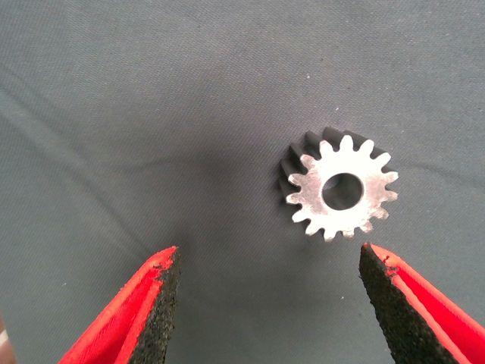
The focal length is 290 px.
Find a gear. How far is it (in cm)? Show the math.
Location: (342, 192)
Endpoints: (299, 187), (397, 177)
Size in the image = sqrt((397 - 299)^2 + (187 - 177)^2) = 99 px
Physical size: about 3.6 cm
Distance from the camera = focal length * physical size / size in the image = 290 * 3.6 / 99 = 10.5 cm
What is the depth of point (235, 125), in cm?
12.5
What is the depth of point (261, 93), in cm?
12.1
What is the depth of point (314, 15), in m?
0.112
